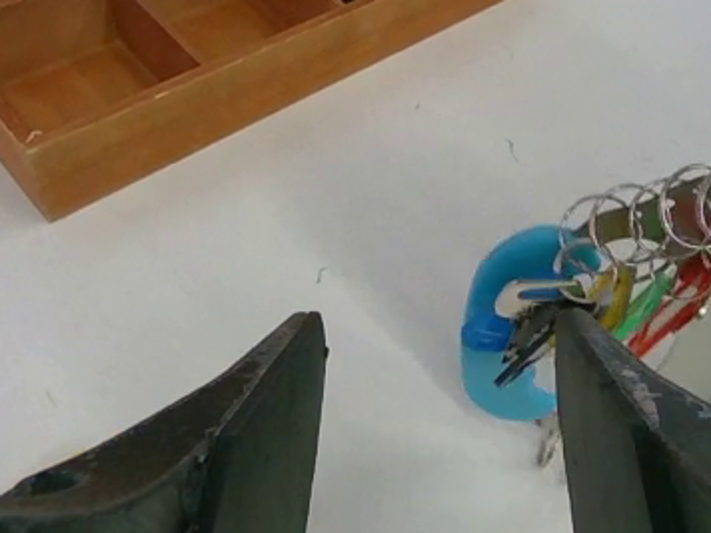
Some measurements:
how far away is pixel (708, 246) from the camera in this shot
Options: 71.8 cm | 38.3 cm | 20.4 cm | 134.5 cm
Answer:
20.4 cm
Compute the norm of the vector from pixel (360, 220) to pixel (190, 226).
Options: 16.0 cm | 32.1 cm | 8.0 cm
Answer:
8.0 cm
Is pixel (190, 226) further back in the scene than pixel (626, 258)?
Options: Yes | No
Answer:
Yes
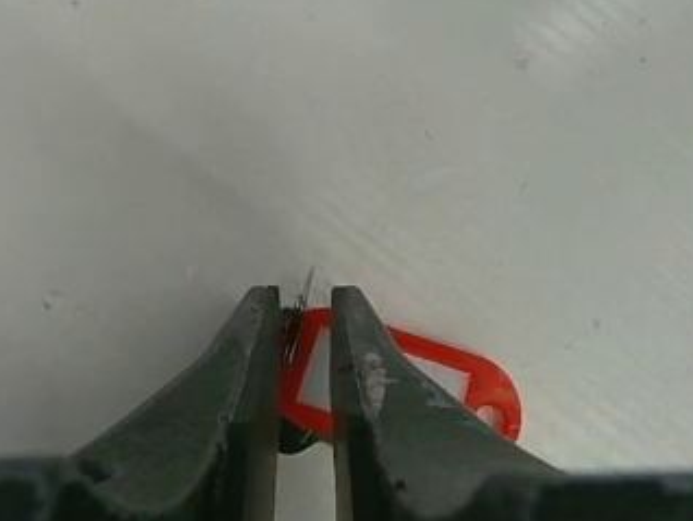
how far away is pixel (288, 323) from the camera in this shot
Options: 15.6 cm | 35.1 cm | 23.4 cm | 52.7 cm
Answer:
15.6 cm
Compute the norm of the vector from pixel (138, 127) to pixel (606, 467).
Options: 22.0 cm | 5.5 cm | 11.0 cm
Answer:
11.0 cm
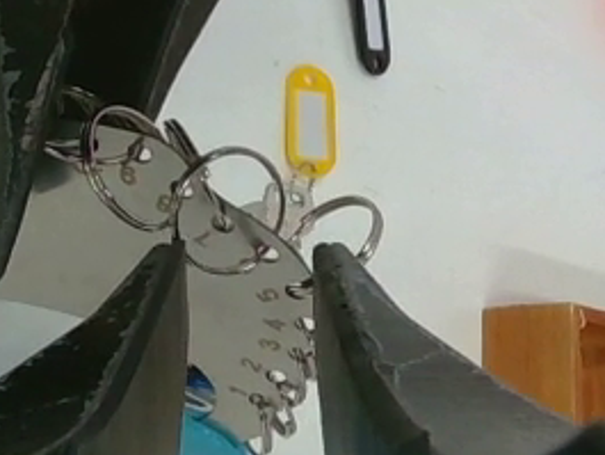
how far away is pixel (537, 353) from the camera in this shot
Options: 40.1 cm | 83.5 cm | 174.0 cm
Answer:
40.1 cm
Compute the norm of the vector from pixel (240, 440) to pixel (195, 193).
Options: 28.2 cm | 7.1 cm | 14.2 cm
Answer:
7.1 cm
